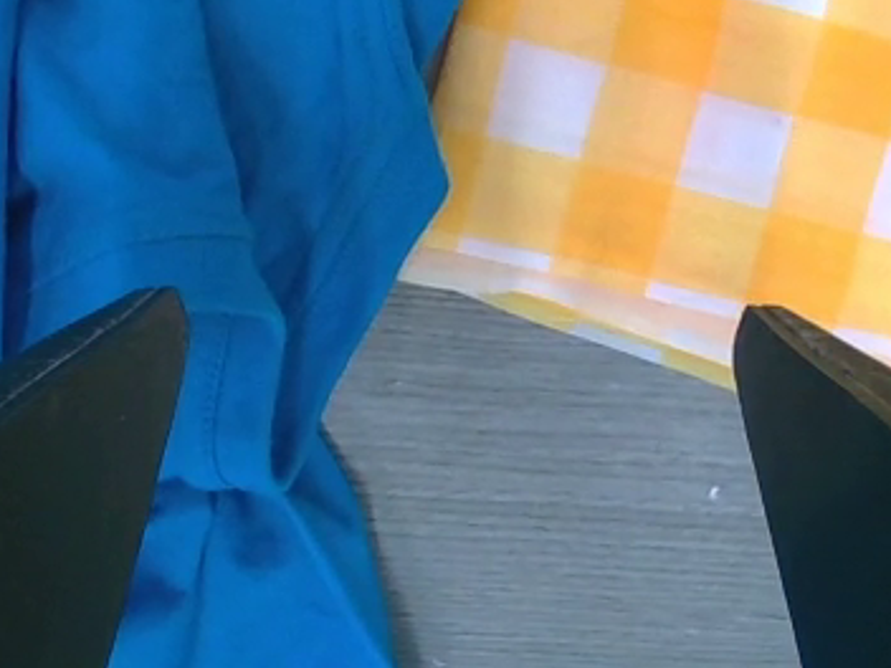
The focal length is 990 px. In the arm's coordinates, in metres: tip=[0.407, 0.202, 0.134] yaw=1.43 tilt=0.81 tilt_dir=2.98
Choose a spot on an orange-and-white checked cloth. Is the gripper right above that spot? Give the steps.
Orange-and-white checked cloth: pixel (869, 18)
Going straight down, the gripper lands at: (456, 251)
Offset right in the image ≈ 0.106 m
Offset up in the image ≈ 0.059 m
Image right, in the arm's axes = (cos(yaw), sin(yaw)) = (cos(1.43), sin(1.43)) = (0.140, 0.990)
Image up, in the arm's axes = (-sin(yaw), cos(yaw)) = (-0.990, 0.140)
Move = offset right * image right + offset up * image up = 0.106 * (0.140, 0.990) + 0.059 * (-0.990, 0.140) = (-0.044, 0.113) m
Target = tip + move = (0.407, 0.202) + (-0.044, 0.113) = (0.363, 0.315) m
Distance to move = sqrt((-0.044)^2 + 0.113^2) = 0.121 m
Lined up (within 0.02 m)? 0.121 >= 0.02, so no
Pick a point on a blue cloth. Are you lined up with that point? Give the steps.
Blue cloth: pixel (49, 112)
Going straight down, the gripper lands at: (456, 251)
Offset right in the image ≈ -0.085 m
Offset up in the image ≈ 0.033 m
Image right, in the arm's axes = (cos(yaw), sin(yaw)) = (cos(1.43), sin(1.43)) = (0.140, 0.990)
Image up, in the arm's axes = (-sin(yaw), cos(yaw)) = (-0.990, 0.140)
Move = offset right * image right + offset up * image up = -0.085 * (0.140, 0.990) + 0.033 * (-0.990, 0.140) = (-0.045, -0.080) m
Target = tip + move = (0.407, 0.202) + (-0.045, -0.080) = (0.362, 0.122) m
Distance to move = sqrt((-0.045)^2 + (-0.080)^2) = 0.092 m
Lined up (within 0.02 m)? 0.092 >= 0.02, so no
